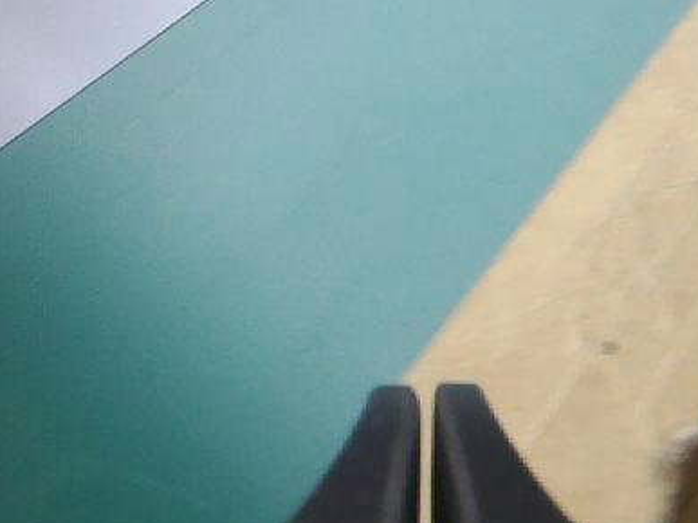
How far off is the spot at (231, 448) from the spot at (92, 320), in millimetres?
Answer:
Around 128 mm.
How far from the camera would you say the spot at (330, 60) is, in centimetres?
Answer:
It's 59.6 cm away.
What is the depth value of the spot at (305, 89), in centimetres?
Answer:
The spot at (305, 89) sits about 59.1 cm away.
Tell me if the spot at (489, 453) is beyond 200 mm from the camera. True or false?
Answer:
False
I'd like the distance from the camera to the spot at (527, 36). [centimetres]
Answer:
It's roughly 55.7 cm from the lens.
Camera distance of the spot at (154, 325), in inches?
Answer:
21.1 in or so.
